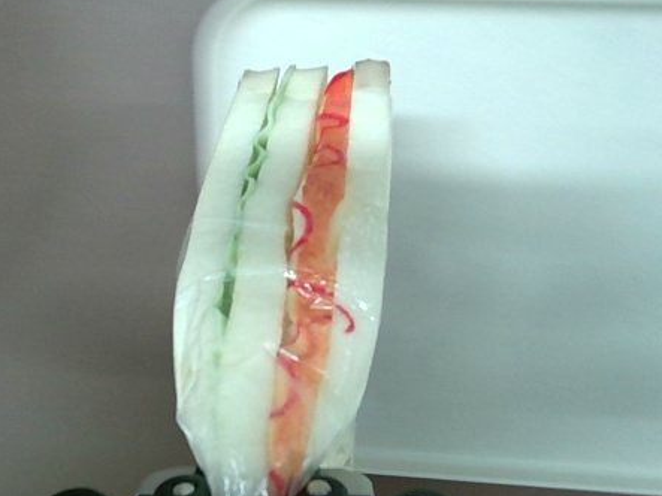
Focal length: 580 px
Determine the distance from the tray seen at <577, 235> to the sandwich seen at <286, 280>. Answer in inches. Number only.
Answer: 8.8
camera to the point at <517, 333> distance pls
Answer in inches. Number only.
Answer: 12.7
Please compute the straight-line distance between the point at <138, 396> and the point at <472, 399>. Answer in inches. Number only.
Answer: 7.9
